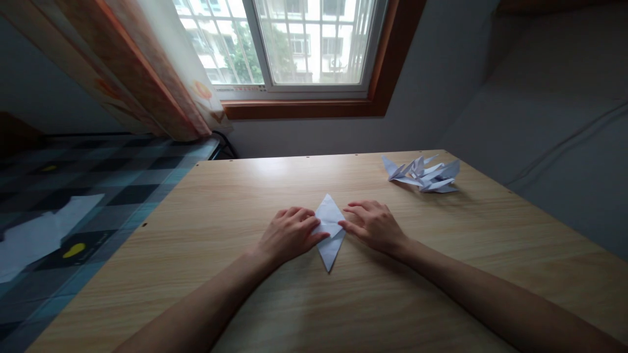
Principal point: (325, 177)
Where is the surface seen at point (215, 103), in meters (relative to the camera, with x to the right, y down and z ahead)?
(-0.549, -0.490, 0.782)

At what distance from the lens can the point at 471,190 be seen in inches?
16.80

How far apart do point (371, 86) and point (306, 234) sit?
1073mm

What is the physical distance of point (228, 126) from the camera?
2.955 ft

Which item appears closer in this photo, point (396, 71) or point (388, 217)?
point (388, 217)

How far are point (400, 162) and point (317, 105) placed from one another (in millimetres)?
607

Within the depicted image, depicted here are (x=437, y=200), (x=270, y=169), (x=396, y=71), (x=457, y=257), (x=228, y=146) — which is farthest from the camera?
(x=228, y=146)

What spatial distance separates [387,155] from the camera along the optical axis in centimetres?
60.6

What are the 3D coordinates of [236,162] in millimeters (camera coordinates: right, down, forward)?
(-292, -67, 516)

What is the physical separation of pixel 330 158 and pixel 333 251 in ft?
1.23

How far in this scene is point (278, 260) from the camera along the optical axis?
0.25 meters

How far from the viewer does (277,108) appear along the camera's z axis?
847 mm

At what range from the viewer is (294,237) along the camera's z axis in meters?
0.26

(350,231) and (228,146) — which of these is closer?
(350,231)

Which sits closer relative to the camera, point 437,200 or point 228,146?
point 437,200

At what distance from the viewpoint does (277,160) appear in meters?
0.53

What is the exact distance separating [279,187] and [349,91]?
0.91 meters

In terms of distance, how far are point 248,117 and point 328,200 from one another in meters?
0.85

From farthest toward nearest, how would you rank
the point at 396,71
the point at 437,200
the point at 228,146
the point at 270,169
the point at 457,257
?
1. the point at 228,146
2. the point at 396,71
3. the point at 270,169
4. the point at 437,200
5. the point at 457,257

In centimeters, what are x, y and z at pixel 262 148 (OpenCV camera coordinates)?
(-44.6, -27.4, 111.2)

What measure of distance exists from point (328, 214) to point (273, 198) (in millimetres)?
146

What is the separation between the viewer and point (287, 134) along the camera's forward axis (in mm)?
1049

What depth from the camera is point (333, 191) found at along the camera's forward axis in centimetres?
41.1
